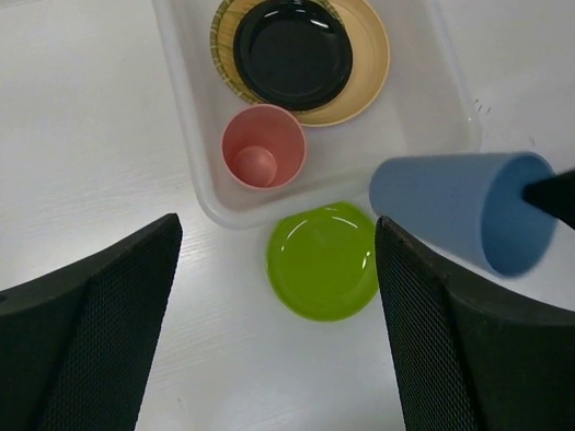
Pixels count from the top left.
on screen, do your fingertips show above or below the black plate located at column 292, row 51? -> below
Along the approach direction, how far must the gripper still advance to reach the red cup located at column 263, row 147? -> 28.0 centimeters
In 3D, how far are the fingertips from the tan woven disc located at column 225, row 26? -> 43.1 centimeters
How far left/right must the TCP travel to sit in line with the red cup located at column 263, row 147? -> 3.2 centimeters left
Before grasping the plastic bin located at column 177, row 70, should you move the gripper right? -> no
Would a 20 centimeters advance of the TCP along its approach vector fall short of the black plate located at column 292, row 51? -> yes
